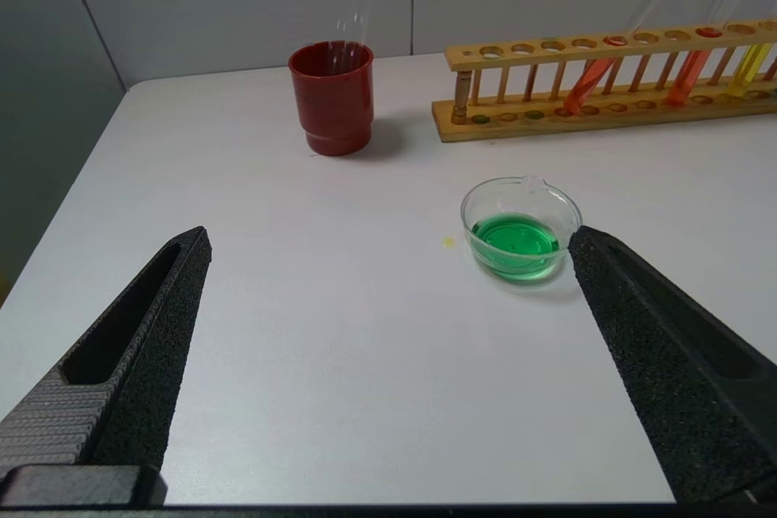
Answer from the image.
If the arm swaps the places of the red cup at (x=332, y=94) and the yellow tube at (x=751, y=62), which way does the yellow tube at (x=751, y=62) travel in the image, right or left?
left
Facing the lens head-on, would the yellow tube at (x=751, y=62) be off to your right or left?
left
